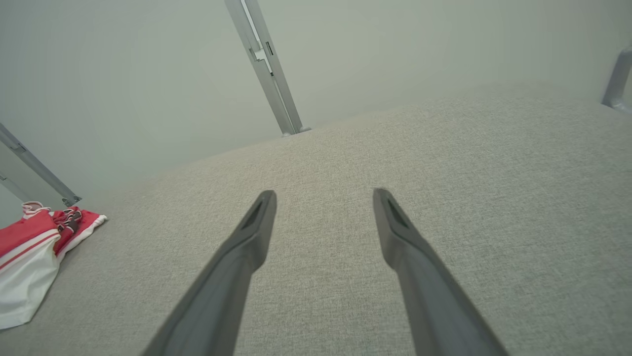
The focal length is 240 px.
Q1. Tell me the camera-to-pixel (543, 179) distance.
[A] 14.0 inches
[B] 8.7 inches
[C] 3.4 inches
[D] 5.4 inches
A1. B

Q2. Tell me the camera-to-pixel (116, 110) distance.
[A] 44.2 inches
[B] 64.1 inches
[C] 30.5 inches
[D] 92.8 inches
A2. C

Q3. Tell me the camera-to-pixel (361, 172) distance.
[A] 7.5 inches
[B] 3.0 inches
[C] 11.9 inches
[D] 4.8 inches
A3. C

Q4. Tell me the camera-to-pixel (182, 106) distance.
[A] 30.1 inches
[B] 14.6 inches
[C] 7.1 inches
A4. A

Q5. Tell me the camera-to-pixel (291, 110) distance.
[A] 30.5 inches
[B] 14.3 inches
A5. A

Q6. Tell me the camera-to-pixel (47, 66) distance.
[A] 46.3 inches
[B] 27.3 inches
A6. B

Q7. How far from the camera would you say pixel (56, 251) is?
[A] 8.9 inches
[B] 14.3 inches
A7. B

